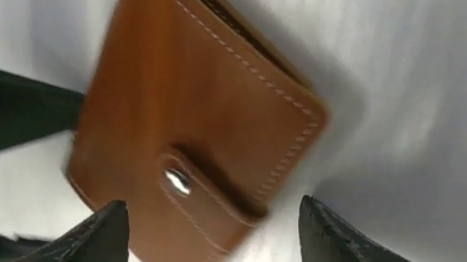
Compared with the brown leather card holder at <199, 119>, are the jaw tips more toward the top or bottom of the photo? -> bottom
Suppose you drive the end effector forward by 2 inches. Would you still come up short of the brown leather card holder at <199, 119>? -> nope
